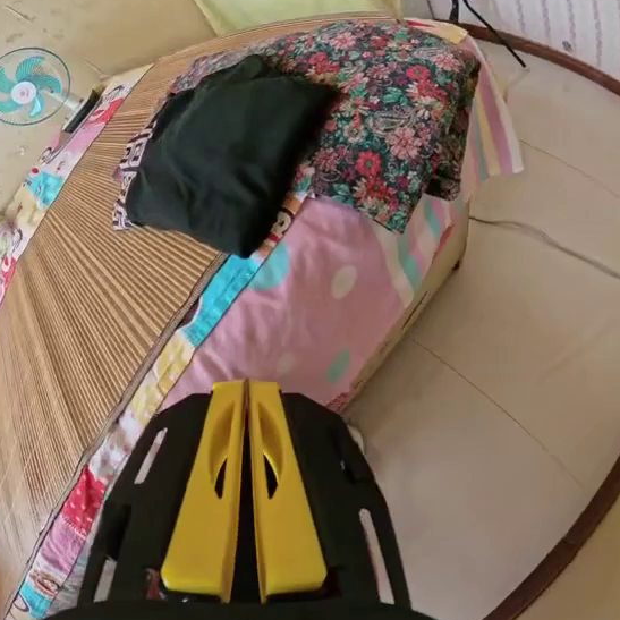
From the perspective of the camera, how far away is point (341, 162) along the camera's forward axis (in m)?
0.34

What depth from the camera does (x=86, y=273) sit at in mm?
505

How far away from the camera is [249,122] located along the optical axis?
1.069 ft

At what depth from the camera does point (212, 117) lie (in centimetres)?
33.3

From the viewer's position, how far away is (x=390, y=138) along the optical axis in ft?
1.09

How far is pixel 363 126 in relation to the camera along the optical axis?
0.34 meters

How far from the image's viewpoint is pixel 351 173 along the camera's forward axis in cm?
34.4

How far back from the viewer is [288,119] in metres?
0.32

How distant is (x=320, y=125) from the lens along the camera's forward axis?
1.125ft
